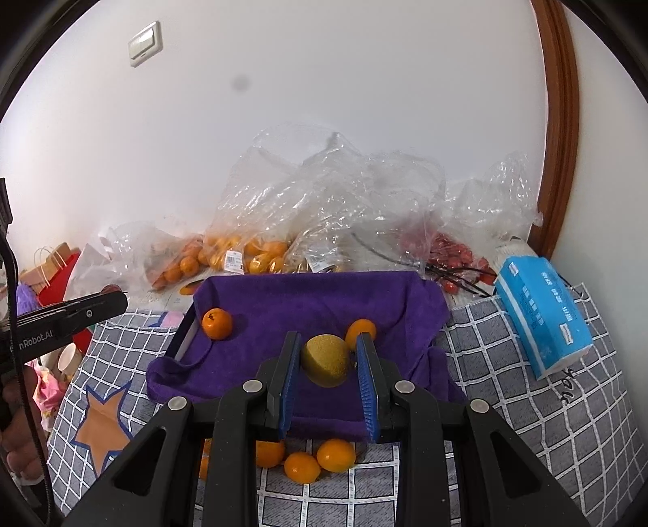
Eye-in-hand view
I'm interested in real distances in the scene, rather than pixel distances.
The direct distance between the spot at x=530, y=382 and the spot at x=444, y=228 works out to 27.7 cm.
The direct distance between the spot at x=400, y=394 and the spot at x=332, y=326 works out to 24.3 cm.
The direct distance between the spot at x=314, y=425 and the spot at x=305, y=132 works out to 41.3 cm.
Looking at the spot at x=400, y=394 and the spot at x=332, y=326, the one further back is the spot at x=332, y=326.
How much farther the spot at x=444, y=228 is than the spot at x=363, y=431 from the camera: 19.8 cm.
